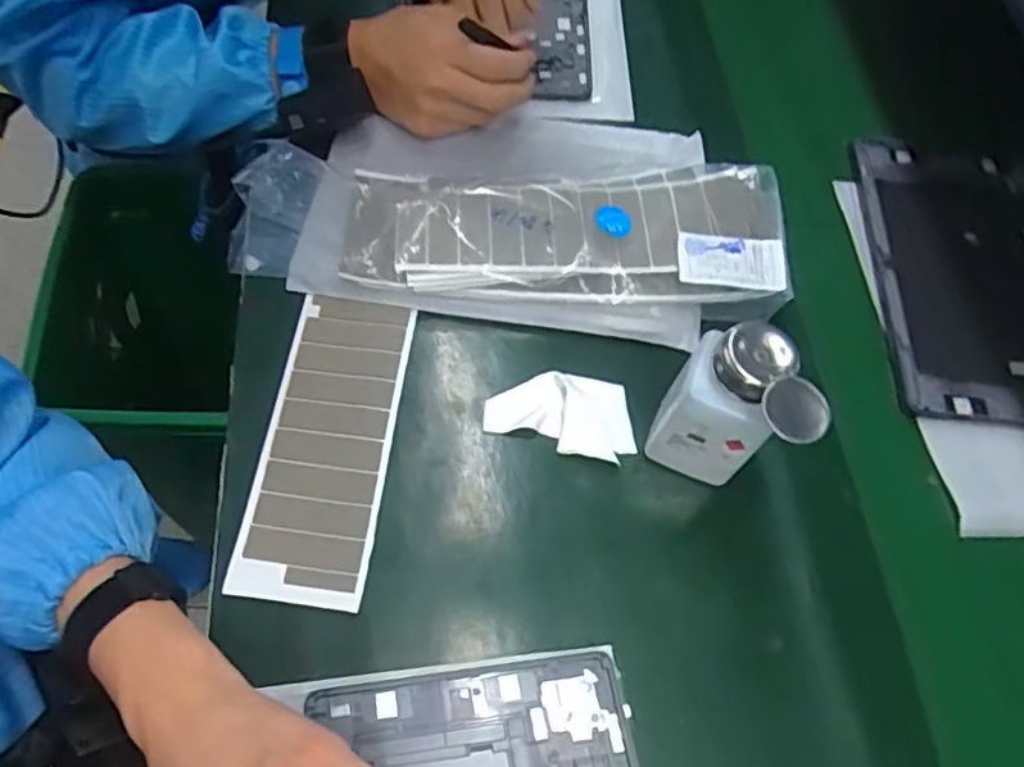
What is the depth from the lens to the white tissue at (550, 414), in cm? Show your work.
Edges: (483, 406), (634, 440)
True size across the line of sight ≈ 10.0 cm
Size in pixels = sqrt((634 - 483)^2 + (440 - 406)^2) = 155 px
Focal length ≈ 720 px
Distance = focal length * true size / size in pixels = 720 * 10.0 / 155 = 46.5 cm
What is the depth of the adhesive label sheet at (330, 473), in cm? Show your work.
Edges: (354, 301), (289, 604)
True size across the line of sight ≈ 19.7 cm
Size in pixels = sqrt((354 - 289)^2 + (604 - 301)^2) = 310 px
Distance = focal length * true size / size in pixels = 720 * 19.7 / 310 = 45.8 cm
